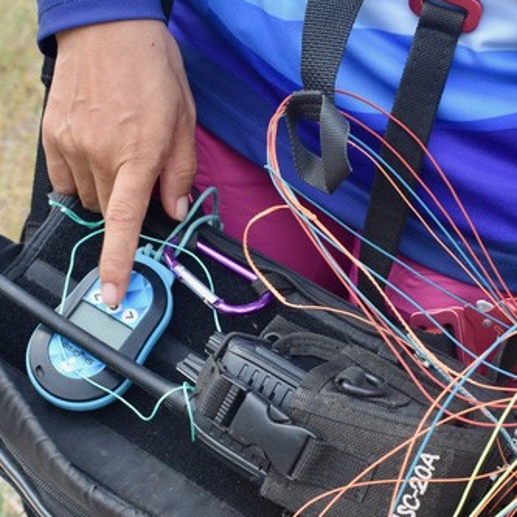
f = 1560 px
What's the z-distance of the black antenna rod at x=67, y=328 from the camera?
100.7 cm.
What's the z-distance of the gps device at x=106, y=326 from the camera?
102.2 cm.
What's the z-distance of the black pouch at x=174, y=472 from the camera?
98.6 cm.
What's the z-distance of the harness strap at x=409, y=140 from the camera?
96.3 cm.
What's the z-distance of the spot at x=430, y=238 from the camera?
101.0 cm.
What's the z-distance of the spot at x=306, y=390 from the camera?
91.4 cm.
